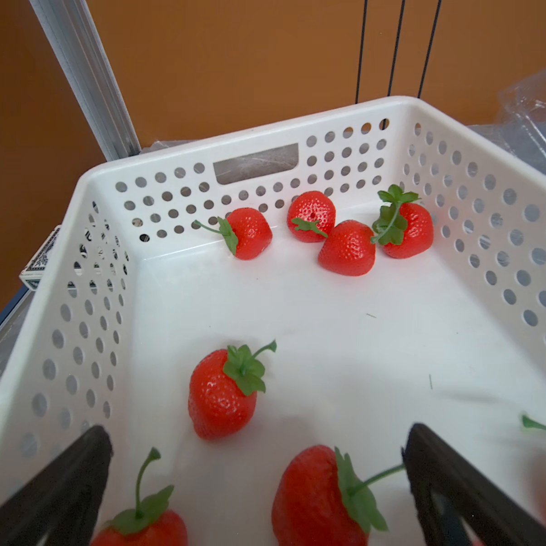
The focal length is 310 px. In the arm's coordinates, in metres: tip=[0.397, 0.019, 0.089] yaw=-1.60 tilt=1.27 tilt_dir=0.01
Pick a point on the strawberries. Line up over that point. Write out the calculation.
Strawberries: at (347, 248)
Spot straight below the gripper: (274, 490)
Gap right in the picture ~ 0.058 m
Gap up in the picture ~ 0.139 m
Picture right, in the arm's axes = (cos(yaw), sin(yaw)) = (cos(-1.60), sin(-1.60)) = (-0.029, -1.000)
Picture up, in the arm's axes = (-sin(yaw), cos(yaw)) = (1.000, -0.029)
Move = gap right * picture right + gap up * picture up = 0.058 * (-0.029, -1.000) + 0.139 * (1.000, -0.029) = (0.137, -0.062) m
New position = tip + move = (0.397, 0.019) + (0.137, -0.062) = (0.534, -0.043) m
Distance to move = sqrt(0.137**2 + (-0.062)**2) = 0.150 m
Lined up before the move (within 0.02 m)? 0.150 >= 0.02, so no
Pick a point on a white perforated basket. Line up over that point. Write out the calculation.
White perforated basket: at (258, 134)
Spot straight below the gripper: (274, 490)
Gap right in the picture ~ -0.002 m
Gap up in the picture ~ 0.202 m
Picture right, in the arm's axes = (cos(yaw), sin(yaw)) = (cos(-1.60), sin(-1.60)) = (-0.029, -1.000)
Picture up, in the arm's axes = (-sin(yaw), cos(yaw)) = (1.000, -0.029)
Move = gap right * picture right + gap up * picture up = -0.002 * (-0.029, -1.000) + 0.202 * (1.000, -0.029) = (0.202, -0.004) m
New position = tip + move = (0.397, 0.019) + (0.202, -0.004) = (0.599, 0.015) m
Distance to move = sqrt(0.202**2 + (-0.004)**2) = 0.202 m
Lined up before the move (within 0.02 m)? 0.202 >= 0.02, so no
